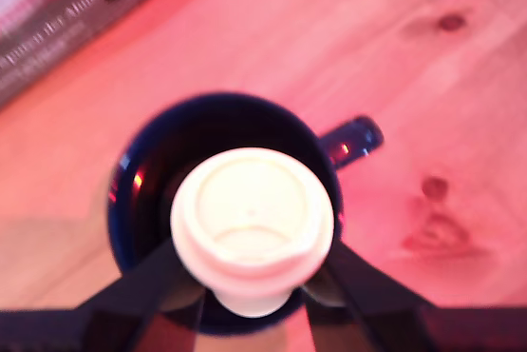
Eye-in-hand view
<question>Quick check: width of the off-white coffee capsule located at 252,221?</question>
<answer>Approx. 0.034 metres.</answer>
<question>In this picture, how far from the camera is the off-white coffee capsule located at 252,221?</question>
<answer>Approx. 0.094 metres.</answer>
